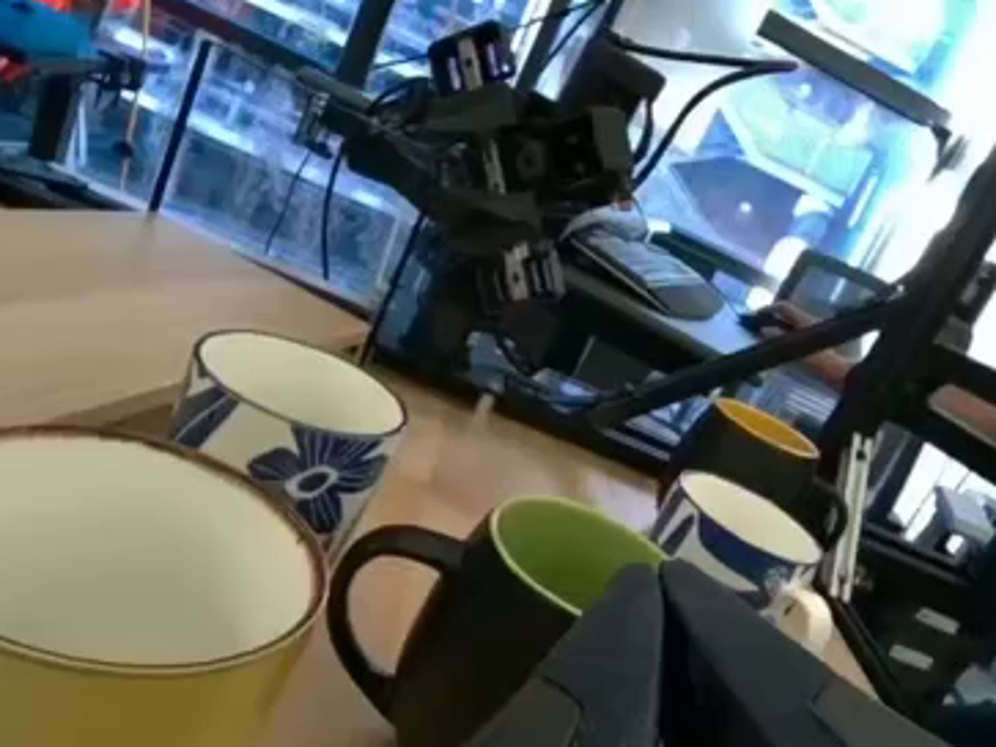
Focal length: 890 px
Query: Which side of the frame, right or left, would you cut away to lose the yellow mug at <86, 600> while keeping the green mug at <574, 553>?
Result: Left.
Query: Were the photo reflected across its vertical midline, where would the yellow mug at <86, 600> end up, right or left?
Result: Right.
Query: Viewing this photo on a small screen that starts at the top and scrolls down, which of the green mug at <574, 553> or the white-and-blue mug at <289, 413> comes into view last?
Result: The green mug.
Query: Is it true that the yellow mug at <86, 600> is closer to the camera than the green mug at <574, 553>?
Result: Yes.
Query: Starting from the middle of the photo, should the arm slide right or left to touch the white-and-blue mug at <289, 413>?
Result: Left.
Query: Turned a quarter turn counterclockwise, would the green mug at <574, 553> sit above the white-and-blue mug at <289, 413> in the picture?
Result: Yes.
